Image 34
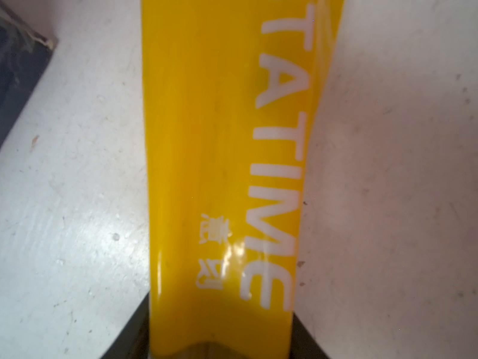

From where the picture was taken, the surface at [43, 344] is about 3.6 in away.
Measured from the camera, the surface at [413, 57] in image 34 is 4.2 in away.
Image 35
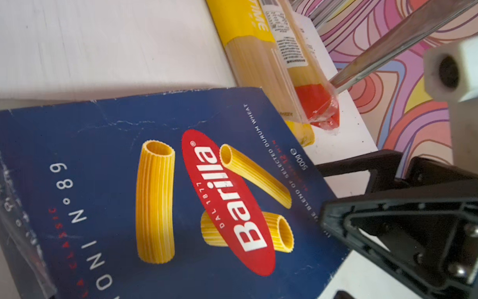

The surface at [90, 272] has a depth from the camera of 3.3 in.
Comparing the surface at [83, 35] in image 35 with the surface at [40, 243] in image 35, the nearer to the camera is the surface at [40, 243] in image 35.
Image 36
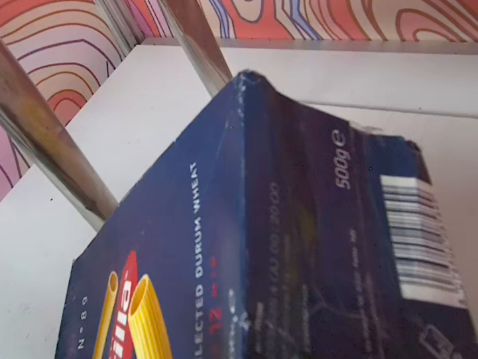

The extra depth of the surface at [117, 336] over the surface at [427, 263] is 0.8 in.
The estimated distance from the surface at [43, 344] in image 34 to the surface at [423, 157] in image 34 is 8.3 in.
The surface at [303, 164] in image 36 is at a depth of 4.8 in.
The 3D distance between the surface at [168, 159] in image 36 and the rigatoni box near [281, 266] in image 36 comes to 2.5 in.
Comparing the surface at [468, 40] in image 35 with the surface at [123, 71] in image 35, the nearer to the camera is the surface at [468, 40] in image 35.
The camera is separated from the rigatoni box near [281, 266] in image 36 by 4.1 in.
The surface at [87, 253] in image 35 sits 3.4 in from the camera.
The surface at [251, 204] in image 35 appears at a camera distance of 6.3 in.
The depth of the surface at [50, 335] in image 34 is 3.6 in.
